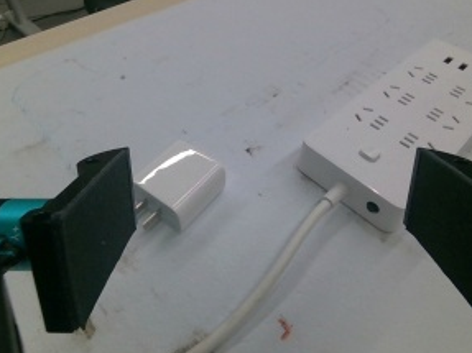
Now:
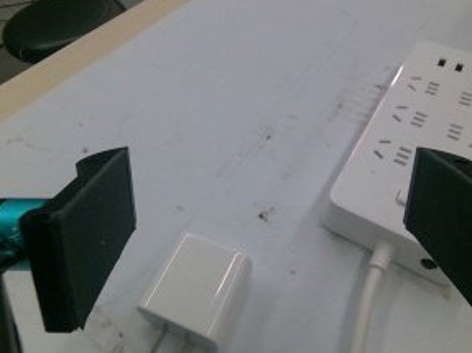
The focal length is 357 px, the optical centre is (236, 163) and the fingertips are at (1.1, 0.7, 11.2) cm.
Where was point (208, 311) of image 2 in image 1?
[179, 193]
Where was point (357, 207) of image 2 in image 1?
[325, 151]
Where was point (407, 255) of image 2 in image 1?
[357, 198]
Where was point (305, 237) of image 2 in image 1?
[279, 172]
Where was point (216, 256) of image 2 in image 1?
[200, 164]
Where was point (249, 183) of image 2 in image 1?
[246, 125]
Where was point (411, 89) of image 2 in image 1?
[410, 75]
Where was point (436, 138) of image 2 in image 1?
[415, 116]
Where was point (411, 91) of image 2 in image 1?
[409, 77]
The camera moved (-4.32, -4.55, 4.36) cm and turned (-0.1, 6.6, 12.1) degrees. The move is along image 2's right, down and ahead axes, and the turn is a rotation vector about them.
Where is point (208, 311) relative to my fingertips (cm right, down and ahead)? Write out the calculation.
Same point in image 1: (179, 193)
Lens distortion: small
Without the rotation = (179, 193) rotated by (0.1, -6.6, -12.1) degrees = (144, 209)
Parallax in y = 209 − 311 = -102 px
Pixels from centre = 209 − 163 = 46 px
Depth = (focal length × move down − pixels from centre × move ahead) ÷ parallax = (357 × (-4.55) − 46 × 4.36) ÷ (-102) = (-1624.35 − 200.56) ÷ (-102) = -1824.91 ÷ (-102) = 17.9 cm
Right of the camera = (x − centre x) × depth ÷ focal length = (208 − 236) × 17.9 ÷ 357 = -1.4 cm
Down from the camera = (y − centre y) × depth ÷ focal length = (311 − 163) × 17.9 ÷ 357 = 7.4 cm
From the fingertips = (right, down, depth) − fingertips = (-1.4, 7.4, 17.9) − (1.1, 0.7, 11.2) = (-2.5, 6.7, 6.7) cm
Between the fingers? no
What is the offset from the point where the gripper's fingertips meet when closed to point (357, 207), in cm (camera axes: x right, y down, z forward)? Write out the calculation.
Same point in image 1: (325, 151)
Lens distortion: small
Without the rotation = (325, 151) rotated by (0.1, -6.6, -12.1) degrees = (278, 137)
Parallax in x = 278 − 357 = -79 px
Pixels from centre = 278 − 236 = 42 px
Depth = (focal length × move right − pixels from centre × move ahead) ÷ parallax = (357 × (-4.32) − 42 × 4.36) ÷ (-79) = (-1542.24 − 183.12) ÷ (-79) = -1725.36 ÷ (-79) = 21.8 cm
Right of the camera = (x − centre x) × depth ÷ focal length = (357 − 236) × 21.8 ÷ 357 = 7.4 cm
Down from the camera = (y − centre y) × depth ÷ focal length = (207 − 163) × 21.8 ÷ 357 = 2.7 cm
From the fingertips = (right, down, depth) − fingertips = (7.4, 2.7, 21.8) − (1.1, 0.7, 11.2) = (6.3, 2.0, 10.6) cm
Between the fingers? no
